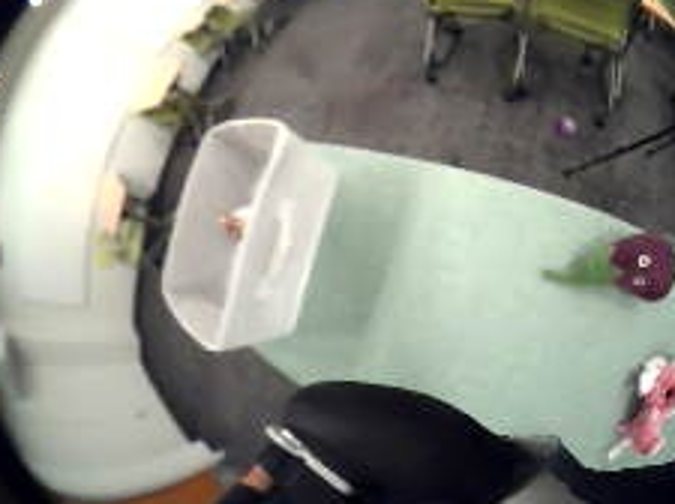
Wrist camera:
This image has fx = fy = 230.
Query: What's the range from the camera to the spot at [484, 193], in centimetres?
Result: Roughly 31.4 centimetres.
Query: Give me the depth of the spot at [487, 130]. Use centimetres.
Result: It's about 92.9 centimetres away.
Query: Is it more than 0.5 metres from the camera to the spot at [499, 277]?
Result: no
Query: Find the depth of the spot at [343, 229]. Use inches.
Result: The camera is 16.5 inches from the spot at [343, 229].
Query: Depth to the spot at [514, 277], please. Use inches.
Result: It's about 11.4 inches away.
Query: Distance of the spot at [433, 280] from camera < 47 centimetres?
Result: yes
